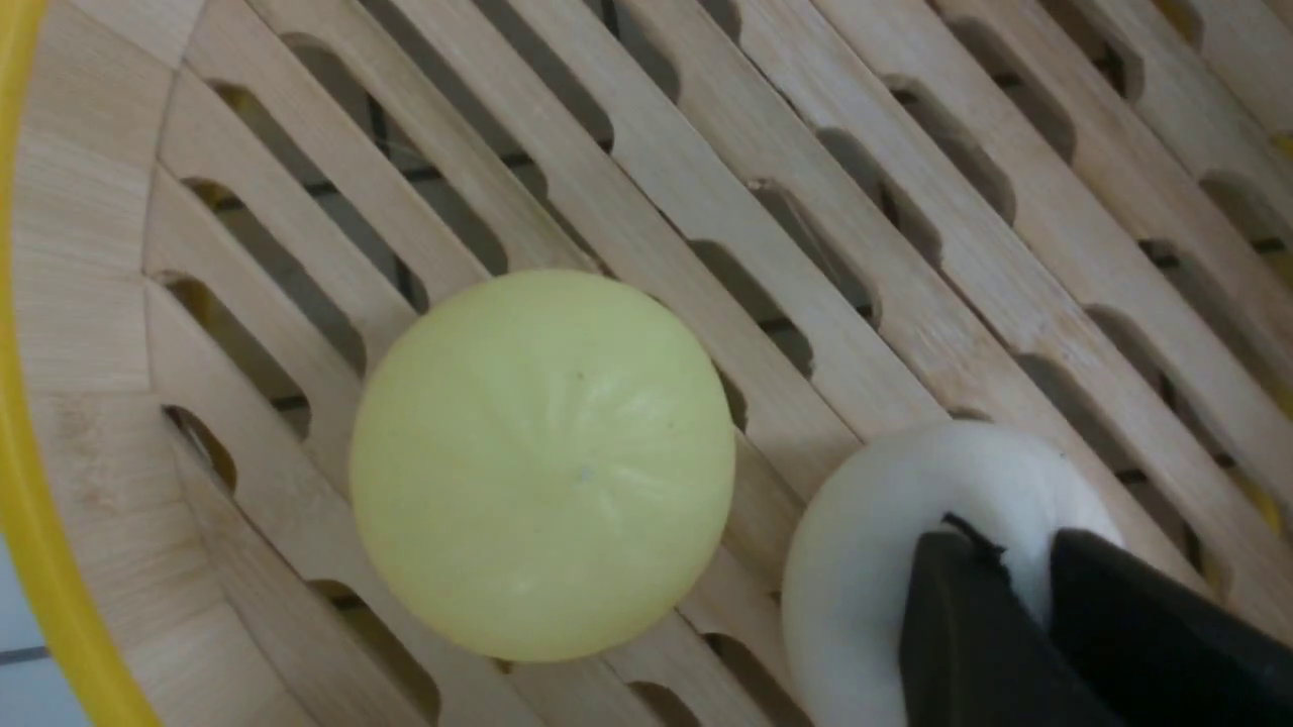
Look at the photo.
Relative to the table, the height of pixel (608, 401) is 34 mm.
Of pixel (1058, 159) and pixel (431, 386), pixel (431, 386) is higher.
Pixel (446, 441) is 34 mm above the table.
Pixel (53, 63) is 30 mm above the table.
